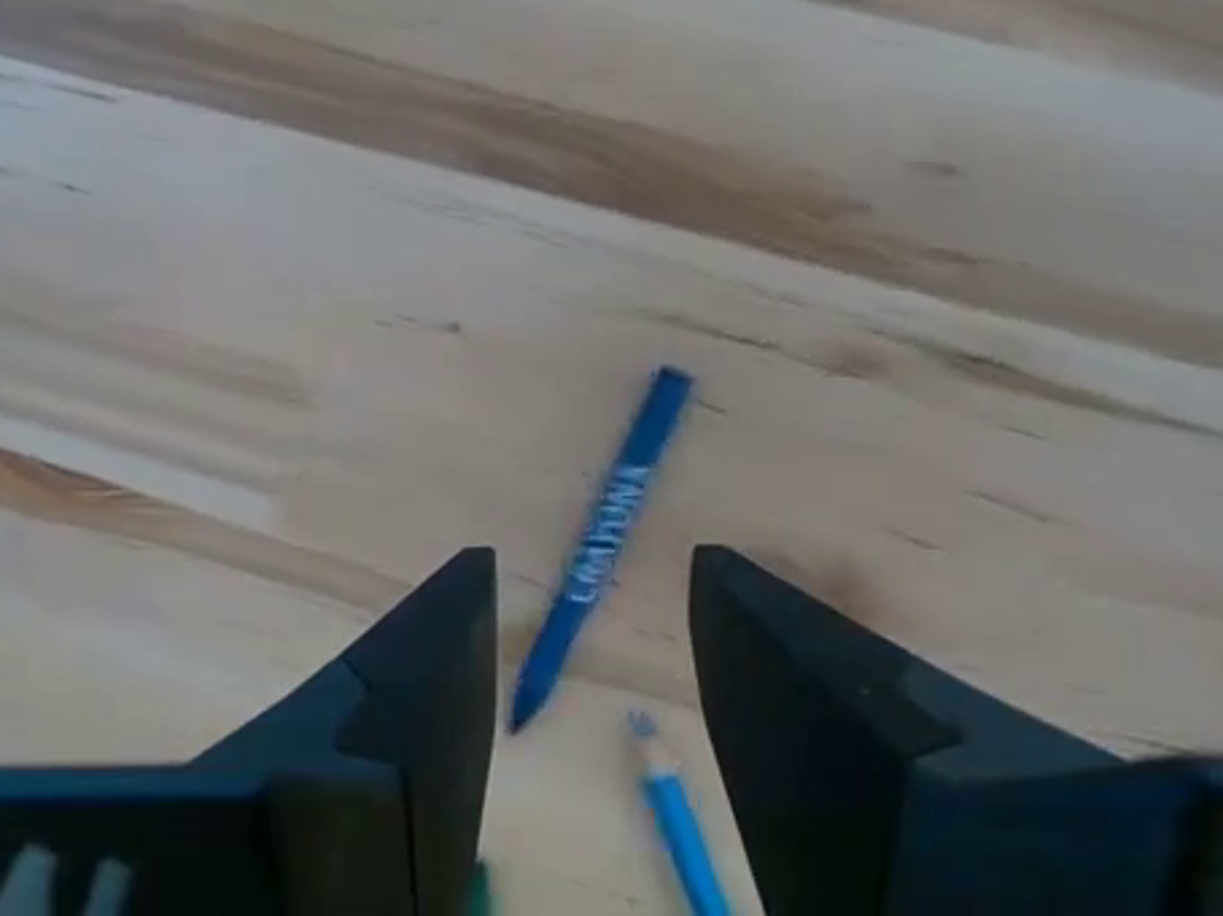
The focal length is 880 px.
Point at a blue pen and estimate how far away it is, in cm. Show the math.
Position in the image: (591, 567)
Edge pixels: (521, 726), (676, 370)
Apparent size = sqrt((676 - 521)**2 + (726 - 370)**2) = 388 px
True size ~ 8.5 cm
Distance from the camera = focal length * true size / apparent size = 880 * 8.5 / 388 = 19.3 cm
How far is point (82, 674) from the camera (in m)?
0.218
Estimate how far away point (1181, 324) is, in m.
0.156
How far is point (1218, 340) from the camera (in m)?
0.156
